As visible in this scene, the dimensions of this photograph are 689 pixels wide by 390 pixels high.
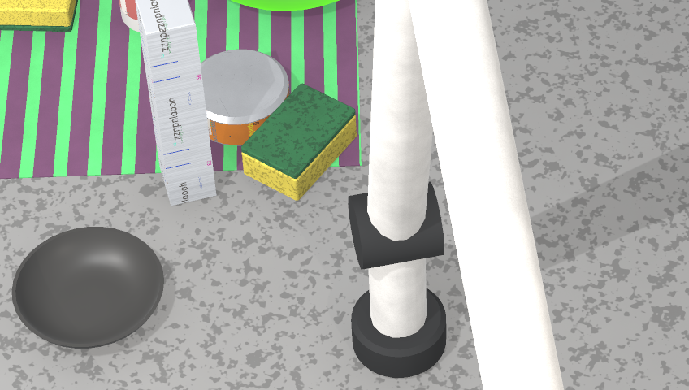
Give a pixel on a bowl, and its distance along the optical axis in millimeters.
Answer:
[88, 287], 1852 millimeters

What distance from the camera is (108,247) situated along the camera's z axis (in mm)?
1863

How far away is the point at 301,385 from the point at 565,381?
202 mm

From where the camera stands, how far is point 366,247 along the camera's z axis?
5.489 ft

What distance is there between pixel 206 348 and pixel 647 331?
34.2 centimetres

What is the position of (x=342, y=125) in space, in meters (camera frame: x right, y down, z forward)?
(-0.002, -0.057, 1.912)

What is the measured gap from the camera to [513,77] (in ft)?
6.516

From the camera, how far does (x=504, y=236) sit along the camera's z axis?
123.8cm

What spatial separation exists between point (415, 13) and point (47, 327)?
0.647m

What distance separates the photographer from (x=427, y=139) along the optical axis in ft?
5.114

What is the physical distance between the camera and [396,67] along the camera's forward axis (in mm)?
1460

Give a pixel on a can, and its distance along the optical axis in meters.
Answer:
(241, 93), 1.937 meters

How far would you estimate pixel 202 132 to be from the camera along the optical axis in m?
1.850

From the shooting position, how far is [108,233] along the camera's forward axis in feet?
6.104

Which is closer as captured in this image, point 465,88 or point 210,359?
point 465,88

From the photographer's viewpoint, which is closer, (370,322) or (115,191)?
(370,322)

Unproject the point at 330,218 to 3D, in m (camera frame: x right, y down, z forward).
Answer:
(-0.012, 0.019, 1.894)

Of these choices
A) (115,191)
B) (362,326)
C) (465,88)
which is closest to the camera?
(465,88)

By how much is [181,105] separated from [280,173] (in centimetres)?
11.5
